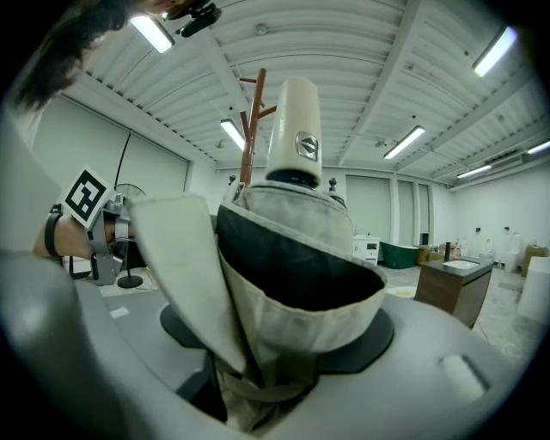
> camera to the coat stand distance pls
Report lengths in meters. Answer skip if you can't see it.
0.36
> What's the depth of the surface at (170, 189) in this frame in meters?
2.53
